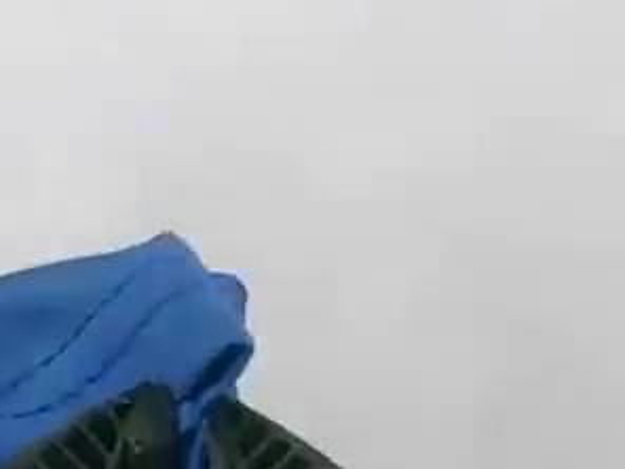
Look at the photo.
What's the camera depth reading for the spot at (455, 269)?
1) 14.1 centimetres
2) 37.8 centimetres
3) 23.1 centimetres
4) 61.8 centimetres
4) 61.8 centimetres
Has the spot at (457, 301) got more than 120 centimetres of space between it and the camera?
1) Yes
2) No
2) No
The spot at (524, 148) and the spot at (324, 41): distance?
1) 14.1 centimetres
2) 9.2 centimetres
3) 6.1 centimetres
1) 14.1 centimetres
i need the depth for the spot at (524, 148)
1) 152.3 centimetres
2) 58.5 centimetres
3) 94.4 centimetres
2) 58.5 centimetres
What distance separates the spot at (53, 62) from the spot at (457, 301)?
1) 103.9 centimetres
2) 55.4 centimetres
3) 29.6 centimetres
3) 29.6 centimetres
Can you tell me whether the spot at (324, 41) or the spot at (537, 408) is closer to the camera?
1) the spot at (324, 41)
2) the spot at (537, 408)
1) the spot at (324, 41)
How much distance separates the camera from the spot at (53, 62)?
1) 34.5 centimetres
2) 53.8 centimetres
3) 83.9 centimetres
2) 53.8 centimetres
The spot at (169, 212) — depth?
1) 58.5 centimetres
2) 99.8 centimetres
1) 58.5 centimetres
